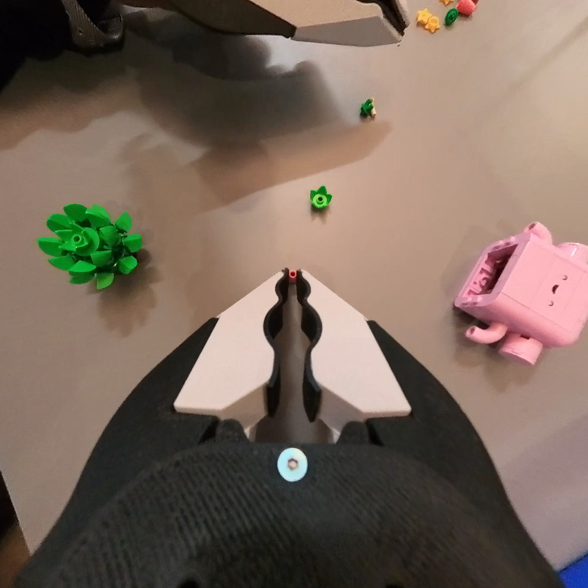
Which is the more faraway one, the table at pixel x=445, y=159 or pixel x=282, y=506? The more distant is the table at pixel x=445, y=159.
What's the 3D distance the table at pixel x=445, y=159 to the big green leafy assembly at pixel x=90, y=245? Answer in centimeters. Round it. My estimate is 23 cm.
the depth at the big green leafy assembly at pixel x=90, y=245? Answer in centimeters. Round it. Approximately 13 cm.
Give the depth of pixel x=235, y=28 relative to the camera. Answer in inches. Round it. Maybe 5 in.
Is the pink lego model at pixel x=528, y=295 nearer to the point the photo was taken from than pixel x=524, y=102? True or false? True
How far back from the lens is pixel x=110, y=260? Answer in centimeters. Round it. 14 cm from the camera.
